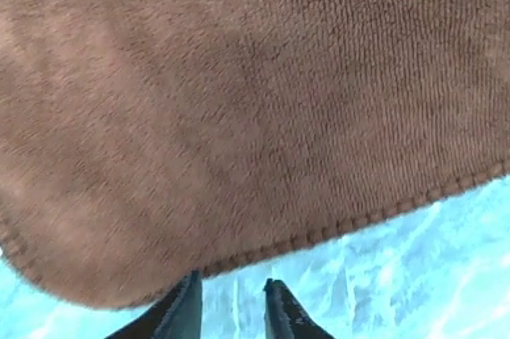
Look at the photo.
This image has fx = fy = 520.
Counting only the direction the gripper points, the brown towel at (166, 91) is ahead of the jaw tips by two centimetres.
